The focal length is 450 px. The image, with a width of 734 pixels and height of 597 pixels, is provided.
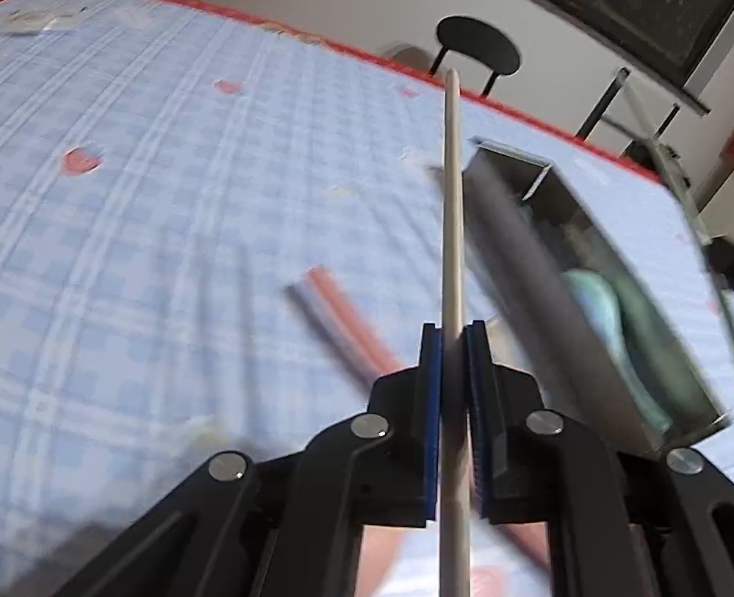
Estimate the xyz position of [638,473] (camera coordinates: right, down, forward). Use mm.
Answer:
(47, 35, 68)

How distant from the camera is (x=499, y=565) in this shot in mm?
162

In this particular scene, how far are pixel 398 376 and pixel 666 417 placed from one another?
0.254 metres

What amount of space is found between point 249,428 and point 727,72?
208.7cm

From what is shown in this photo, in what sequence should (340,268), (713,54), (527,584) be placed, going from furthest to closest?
(713,54)
(340,268)
(527,584)

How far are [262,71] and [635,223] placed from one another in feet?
1.558

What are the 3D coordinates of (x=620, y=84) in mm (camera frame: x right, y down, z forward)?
(889, -751, 1296)

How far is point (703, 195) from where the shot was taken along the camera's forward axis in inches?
67.77

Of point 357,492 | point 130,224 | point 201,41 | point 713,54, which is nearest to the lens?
point 357,492

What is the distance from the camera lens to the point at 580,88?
1319mm

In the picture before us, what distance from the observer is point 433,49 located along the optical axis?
1.198 meters

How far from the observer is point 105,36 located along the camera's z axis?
318mm

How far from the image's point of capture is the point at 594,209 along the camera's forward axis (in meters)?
0.465

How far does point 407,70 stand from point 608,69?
3.843 feet

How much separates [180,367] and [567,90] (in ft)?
5.115

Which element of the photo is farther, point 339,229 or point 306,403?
point 339,229

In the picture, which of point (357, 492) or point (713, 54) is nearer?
point (357, 492)

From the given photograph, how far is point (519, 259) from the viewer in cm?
29.7

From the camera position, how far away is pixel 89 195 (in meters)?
0.209

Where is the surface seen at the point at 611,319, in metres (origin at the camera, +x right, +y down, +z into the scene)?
(0.169, 0.019, 0.284)

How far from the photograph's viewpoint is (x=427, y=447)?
80 millimetres

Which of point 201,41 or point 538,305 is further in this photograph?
point 201,41

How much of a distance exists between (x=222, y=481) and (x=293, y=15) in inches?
51.32
